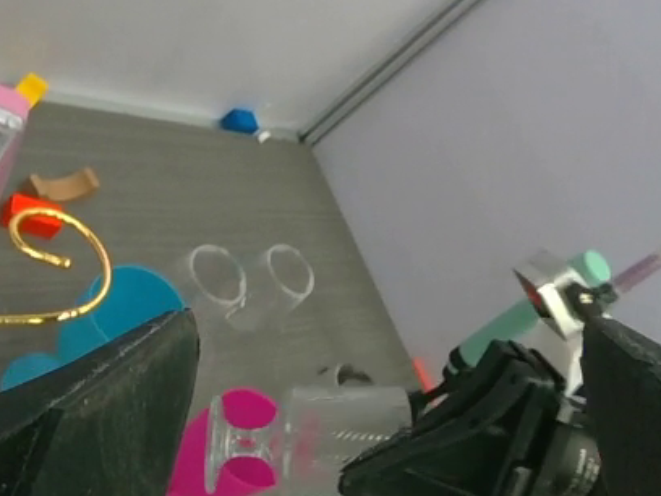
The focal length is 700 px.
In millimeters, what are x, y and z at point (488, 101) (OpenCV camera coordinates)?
(238, -220, 1027)

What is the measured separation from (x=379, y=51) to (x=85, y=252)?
1.848ft

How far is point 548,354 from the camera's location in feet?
1.27

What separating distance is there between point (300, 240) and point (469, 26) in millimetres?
413

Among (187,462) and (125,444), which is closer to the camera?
(125,444)

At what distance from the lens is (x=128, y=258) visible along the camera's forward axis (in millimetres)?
805

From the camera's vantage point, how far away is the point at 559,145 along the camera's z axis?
0.96 metres

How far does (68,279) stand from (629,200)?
689 millimetres

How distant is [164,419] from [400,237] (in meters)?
1.01

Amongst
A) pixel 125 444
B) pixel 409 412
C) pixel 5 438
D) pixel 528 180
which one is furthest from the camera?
pixel 528 180

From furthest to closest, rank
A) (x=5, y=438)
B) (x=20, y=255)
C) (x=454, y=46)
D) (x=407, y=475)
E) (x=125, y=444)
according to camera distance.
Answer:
(x=454, y=46), (x=20, y=255), (x=407, y=475), (x=125, y=444), (x=5, y=438)

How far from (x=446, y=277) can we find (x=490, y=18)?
398 millimetres

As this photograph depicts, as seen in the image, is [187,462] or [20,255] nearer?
[187,462]

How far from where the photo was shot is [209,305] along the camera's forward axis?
61.3 cm

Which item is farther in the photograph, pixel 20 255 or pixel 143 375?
pixel 20 255

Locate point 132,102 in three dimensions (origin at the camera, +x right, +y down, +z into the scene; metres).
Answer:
(-0.261, -0.194, 0.955)

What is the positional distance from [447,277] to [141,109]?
0.51m

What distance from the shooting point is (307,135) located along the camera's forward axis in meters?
1.22

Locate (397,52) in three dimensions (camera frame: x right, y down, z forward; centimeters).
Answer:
(10.9, -31.2, 110.5)

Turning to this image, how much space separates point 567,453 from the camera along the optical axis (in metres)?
0.37

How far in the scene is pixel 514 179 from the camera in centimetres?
100.5

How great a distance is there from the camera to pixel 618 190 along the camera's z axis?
2.985ft

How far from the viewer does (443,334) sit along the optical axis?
1079mm
